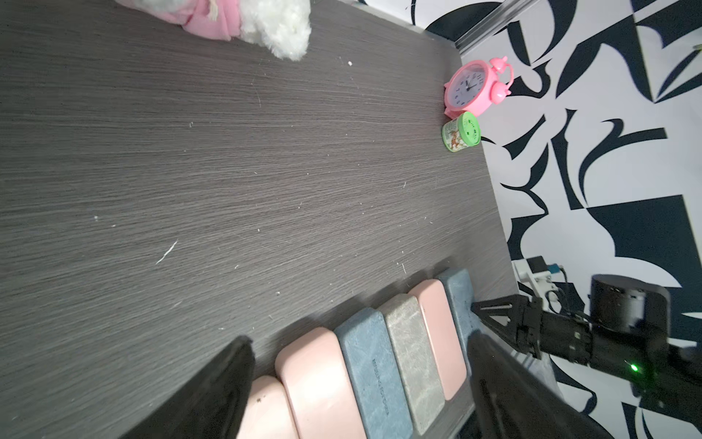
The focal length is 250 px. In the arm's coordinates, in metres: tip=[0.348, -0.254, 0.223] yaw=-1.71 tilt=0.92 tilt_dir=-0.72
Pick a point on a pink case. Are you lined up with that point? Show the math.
Pink case: pixel (430, 293)
Going straight down, the gripper lands at: (241, 306)
Offset right in the picture ≈ 0.265 m
Offset up in the picture ≈ 0.006 m
Picture right, in the arm's axes = (cos(yaw), sin(yaw)) = (cos(-1.71), sin(-1.71)) = (-0.139, -0.990)
Picture up, in the arm's axes = (-sin(yaw), cos(yaw)) = (0.990, -0.139)
Move = offset right × picture right + offset up × picture up = 0.265 × (-0.139, -0.990) + 0.006 × (0.990, -0.139) = (-0.031, -0.263) m
New position = tip + move = (0.348, -0.254) + (-0.031, -0.263) = (0.317, -0.517) m
Distance to move = √((-0.031)² + (-0.263)²) = 0.265 m
Lined up (within 0.02 m)? 0.265 ≥ 0.02, so no
